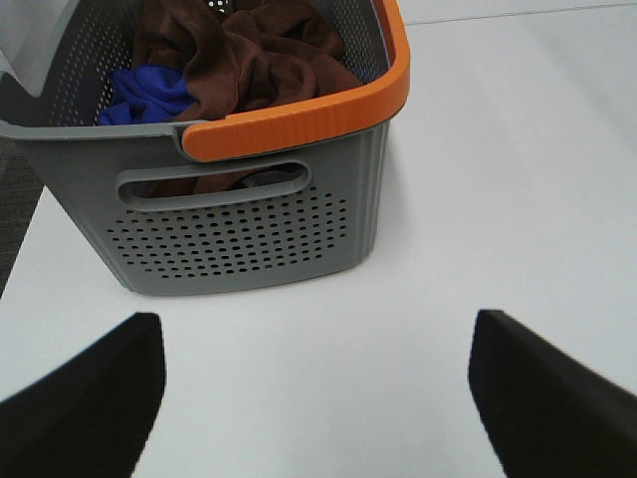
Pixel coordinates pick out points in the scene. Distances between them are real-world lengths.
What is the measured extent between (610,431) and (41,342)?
0.43m

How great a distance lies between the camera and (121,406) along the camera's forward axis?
0.317 ft

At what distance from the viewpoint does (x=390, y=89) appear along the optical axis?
28.5cm

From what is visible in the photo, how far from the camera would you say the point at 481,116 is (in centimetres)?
55.9

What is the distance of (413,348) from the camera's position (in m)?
0.38

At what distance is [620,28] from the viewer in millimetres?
662

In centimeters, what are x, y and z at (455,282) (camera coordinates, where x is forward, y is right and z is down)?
(41.7, 11.7, 5.5)

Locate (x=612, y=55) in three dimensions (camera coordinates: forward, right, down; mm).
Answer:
(622, 371, -203)

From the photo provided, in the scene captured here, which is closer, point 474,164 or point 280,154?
point 280,154

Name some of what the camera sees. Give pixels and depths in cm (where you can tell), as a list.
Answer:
- blue cloth (148, 94): 46.6 cm
- dark brown towel (255, 56): 43.2 cm
- dark floor strip (15, 199)

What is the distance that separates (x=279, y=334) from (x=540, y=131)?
0.36 metres

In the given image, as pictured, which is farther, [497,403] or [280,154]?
[280,154]

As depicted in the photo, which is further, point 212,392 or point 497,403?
point 212,392

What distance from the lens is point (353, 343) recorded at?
385 mm

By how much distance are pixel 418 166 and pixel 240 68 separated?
0.20 metres

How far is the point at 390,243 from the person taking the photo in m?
0.45

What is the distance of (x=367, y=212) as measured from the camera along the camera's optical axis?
1.239 feet

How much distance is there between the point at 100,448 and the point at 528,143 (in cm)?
52.2
